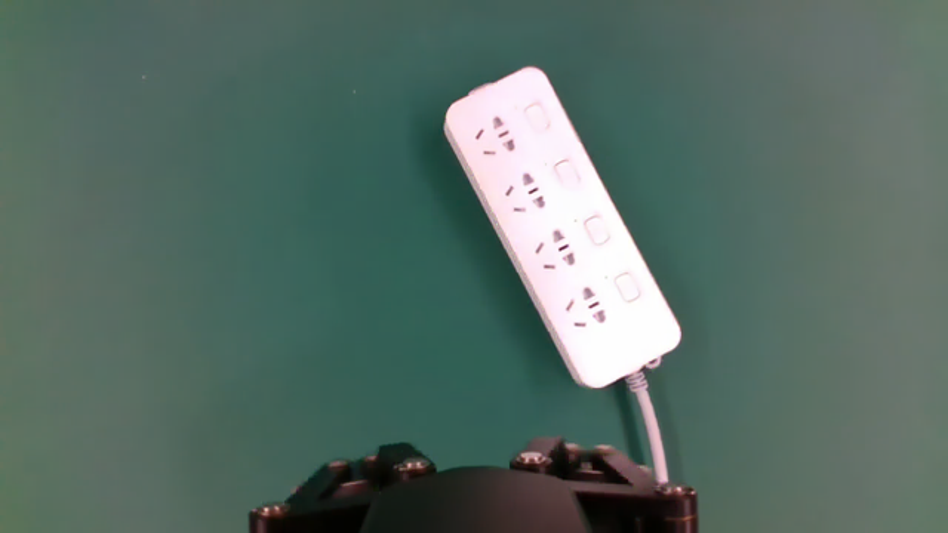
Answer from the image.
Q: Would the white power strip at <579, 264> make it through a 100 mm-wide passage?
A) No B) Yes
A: B
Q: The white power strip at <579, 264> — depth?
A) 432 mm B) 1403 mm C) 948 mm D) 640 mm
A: A
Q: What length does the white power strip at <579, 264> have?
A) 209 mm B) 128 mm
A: A
